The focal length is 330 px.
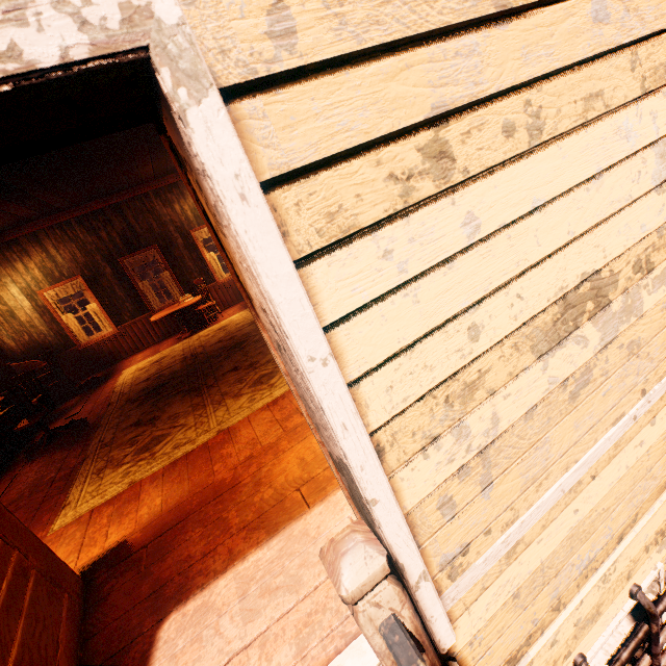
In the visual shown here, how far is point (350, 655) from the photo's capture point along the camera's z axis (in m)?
1.45

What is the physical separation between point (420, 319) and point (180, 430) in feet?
12.6

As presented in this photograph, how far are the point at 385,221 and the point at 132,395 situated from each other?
640 cm

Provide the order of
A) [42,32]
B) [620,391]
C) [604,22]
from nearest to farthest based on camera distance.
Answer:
[42,32] < [604,22] < [620,391]

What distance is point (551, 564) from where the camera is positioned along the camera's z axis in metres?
1.92

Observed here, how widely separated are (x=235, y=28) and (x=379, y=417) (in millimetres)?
1149

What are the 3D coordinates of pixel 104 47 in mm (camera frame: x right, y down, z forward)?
(-409, -512, 597)

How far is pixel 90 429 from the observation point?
215 inches

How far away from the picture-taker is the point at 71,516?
3332 mm

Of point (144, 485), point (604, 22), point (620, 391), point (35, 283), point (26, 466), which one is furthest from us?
point (35, 283)

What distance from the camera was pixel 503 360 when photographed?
4.62ft

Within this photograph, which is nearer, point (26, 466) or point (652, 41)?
point (652, 41)

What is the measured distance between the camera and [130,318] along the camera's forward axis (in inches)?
371

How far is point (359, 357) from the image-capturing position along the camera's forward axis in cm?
109

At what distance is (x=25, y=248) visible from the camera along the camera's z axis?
818 centimetres

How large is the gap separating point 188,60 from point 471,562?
6.86 ft

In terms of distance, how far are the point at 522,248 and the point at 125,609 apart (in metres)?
3.15

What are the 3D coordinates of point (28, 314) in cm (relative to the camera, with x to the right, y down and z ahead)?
(-771, -46, 844)

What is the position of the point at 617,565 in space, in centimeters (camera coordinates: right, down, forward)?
(198, 162, 231)

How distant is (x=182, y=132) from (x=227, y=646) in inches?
92.1

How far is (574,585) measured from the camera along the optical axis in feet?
6.98

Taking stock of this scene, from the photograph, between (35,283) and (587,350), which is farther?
(35,283)

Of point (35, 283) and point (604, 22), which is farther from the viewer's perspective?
point (35, 283)
